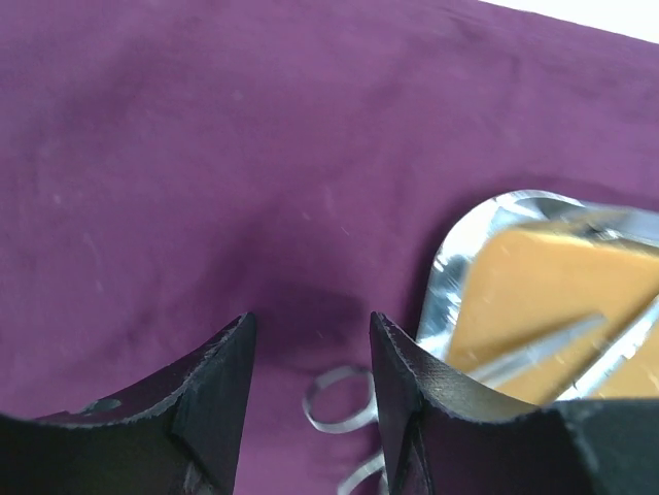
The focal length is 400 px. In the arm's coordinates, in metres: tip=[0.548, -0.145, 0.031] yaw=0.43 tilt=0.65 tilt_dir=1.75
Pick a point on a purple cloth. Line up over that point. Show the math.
Purple cloth: pixel (213, 160)
Going straight down, the gripper lands at: (311, 311)
Gap right in the picture ≈ -0.033 m
Gap up in the picture ≈ 0.056 m
Picture right, in the arm's axes = (cos(yaw), sin(yaw)) = (cos(0.43), sin(0.43)) = (0.909, 0.417)
Picture up, in the arm's axes = (-sin(yaw), cos(yaw)) = (-0.417, 0.909)
Move = gap right * picture right + gap up * picture up = -0.033 * (0.909, 0.417) + 0.056 * (-0.417, 0.909) = (-0.053, 0.037) m
Target = tip + move = (0.548, -0.145) + (-0.053, 0.037) = (0.495, -0.108) m
Length of the move = sqrt((-0.053)^2 + 0.037^2) = 0.065 m
Already lined up (within 0.02 m)? 0.065 >= 0.02, so no
